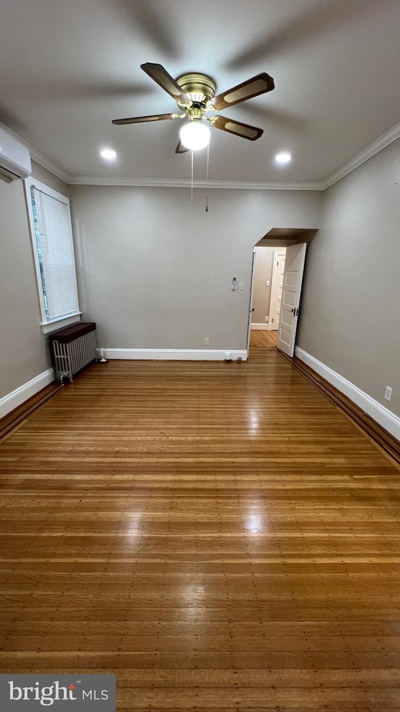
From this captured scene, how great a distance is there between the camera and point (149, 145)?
3.07m

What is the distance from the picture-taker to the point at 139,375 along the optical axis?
14.3 ft

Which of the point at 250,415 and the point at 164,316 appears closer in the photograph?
the point at 250,415

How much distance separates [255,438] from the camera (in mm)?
2717

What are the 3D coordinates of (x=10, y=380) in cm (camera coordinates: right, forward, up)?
(-214, 311, -28)

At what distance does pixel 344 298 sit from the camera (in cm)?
374

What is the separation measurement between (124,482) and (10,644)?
3.32 feet

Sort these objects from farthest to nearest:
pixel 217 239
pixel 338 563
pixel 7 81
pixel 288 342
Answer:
1. pixel 288 342
2. pixel 217 239
3. pixel 7 81
4. pixel 338 563

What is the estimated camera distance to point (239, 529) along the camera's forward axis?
68.2 inches

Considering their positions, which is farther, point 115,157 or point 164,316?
point 164,316

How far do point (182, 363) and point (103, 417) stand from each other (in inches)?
84.2

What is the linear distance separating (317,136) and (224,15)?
1.69 metres

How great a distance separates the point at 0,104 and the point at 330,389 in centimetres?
470

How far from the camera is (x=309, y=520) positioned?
1821mm

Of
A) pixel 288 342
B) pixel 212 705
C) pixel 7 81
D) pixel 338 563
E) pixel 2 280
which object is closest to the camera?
pixel 212 705

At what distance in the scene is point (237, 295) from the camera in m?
4.86

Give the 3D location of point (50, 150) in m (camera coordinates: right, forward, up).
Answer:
(-1.81, 3.35, 2.49)

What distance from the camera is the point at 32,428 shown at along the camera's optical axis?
9.24 ft

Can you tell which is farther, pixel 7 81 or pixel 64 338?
pixel 64 338

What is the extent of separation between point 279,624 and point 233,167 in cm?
447

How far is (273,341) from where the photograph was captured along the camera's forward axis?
671cm

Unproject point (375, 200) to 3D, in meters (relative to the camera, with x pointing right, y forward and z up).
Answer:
(1.98, 3.12, 1.75)

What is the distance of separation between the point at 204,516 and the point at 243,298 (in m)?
3.76
